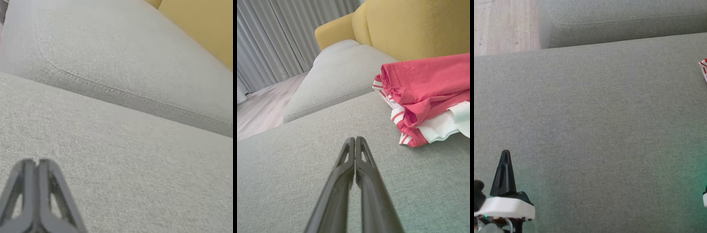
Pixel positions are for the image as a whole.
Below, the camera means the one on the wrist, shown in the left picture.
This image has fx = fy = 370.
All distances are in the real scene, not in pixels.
Question: For the log: distance between the point at (x=74, y=47) and the point at (x=137, y=156)? Roughly is fine.
Answer: about 36 cm

Question: does the camera sit more than 93 cm from the point at (x=62, y=34)
Answer: no

Question: For the point at (x=137, y=156) and the point at (x=50, y=12), which is farther from the camera?
Answer: the point at (x=50, y=12)

Question: Work out how far the point at (x=74, y=47) is from the camera's viewpoint. Roughly is fine.
Answer: about 64 cm

Question: what depth is the point at (x=135, y=13) at
Roughly is fine.
Answer: about 106 cm

Question: How far away does the point at (x=3, y=102) sit from the point where this was shot? Roughly is fine.
Answer: about 31 cm

Question: Camera-to-point at (x=145, y=51) range? Roughly is fine.
Answer: about 75 cm

